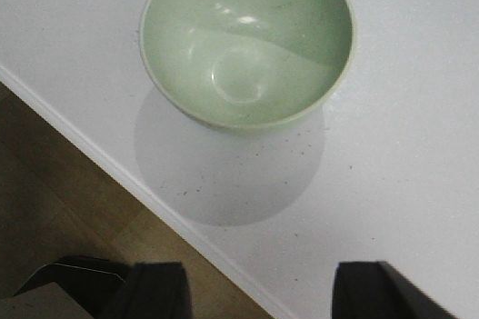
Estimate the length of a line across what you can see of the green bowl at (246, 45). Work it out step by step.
Actual size ≈ 12.6 cm
Opposite edges: (141, 48), (350, 48)
Apparent size = 350 − 141 = 209 px
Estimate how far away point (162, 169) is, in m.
0.318
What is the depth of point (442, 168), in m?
0.318
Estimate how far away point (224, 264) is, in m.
0.298
